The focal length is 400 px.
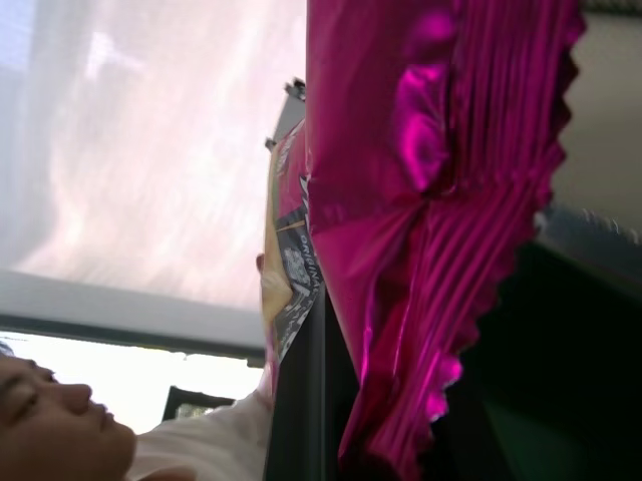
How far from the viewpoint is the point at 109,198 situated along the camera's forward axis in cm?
82.3

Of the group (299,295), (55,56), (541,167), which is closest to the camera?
(541,167)

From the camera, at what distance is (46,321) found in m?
0.904

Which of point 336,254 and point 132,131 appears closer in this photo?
point 336,254

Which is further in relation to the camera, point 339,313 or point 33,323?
point 33,323

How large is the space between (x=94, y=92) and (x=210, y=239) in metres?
0.376

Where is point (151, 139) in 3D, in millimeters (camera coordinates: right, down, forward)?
(-339, -208, 789)

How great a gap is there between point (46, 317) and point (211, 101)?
0.630m

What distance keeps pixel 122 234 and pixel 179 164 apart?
0.205 meters

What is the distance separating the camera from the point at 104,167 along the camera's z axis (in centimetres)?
79.2

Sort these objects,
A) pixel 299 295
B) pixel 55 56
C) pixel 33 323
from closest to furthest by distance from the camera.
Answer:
pixel 299 295, pixel 55 56, pixel 33 323

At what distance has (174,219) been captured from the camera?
2.891ft

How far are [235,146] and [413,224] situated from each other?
2.724 ft

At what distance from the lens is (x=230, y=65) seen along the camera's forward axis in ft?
2.468

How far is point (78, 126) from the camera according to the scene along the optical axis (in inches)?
29.30

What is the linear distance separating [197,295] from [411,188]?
971 millimetres

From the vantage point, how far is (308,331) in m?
0.072

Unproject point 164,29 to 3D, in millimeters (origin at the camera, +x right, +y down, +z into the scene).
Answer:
(-278, -381, 693)

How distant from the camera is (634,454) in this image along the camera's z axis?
10.8cm

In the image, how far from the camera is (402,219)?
0.197 ft

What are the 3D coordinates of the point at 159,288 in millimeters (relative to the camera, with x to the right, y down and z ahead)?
(-381, 110, 936)

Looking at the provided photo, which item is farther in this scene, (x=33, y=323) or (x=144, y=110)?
(x=33, y=323)

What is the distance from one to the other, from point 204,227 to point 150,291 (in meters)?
0.204
